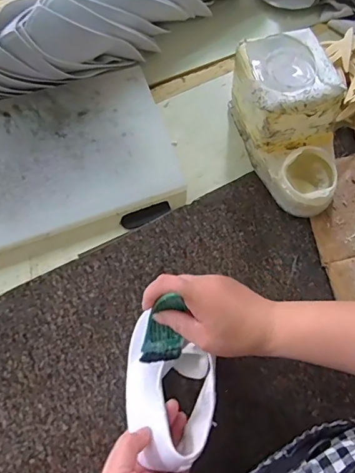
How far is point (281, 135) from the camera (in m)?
0.483
